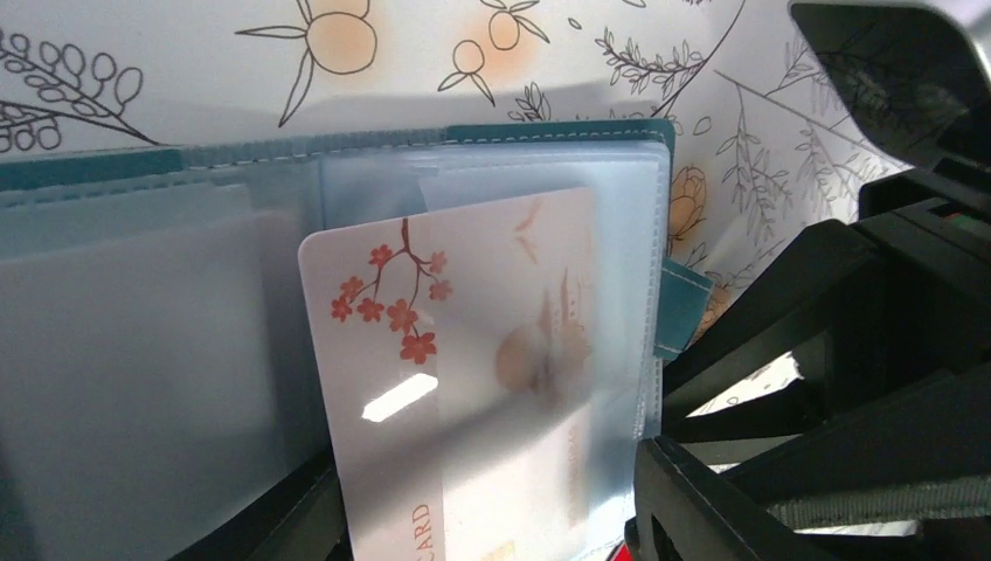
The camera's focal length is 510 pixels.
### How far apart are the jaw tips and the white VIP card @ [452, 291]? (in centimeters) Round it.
About 4cm.

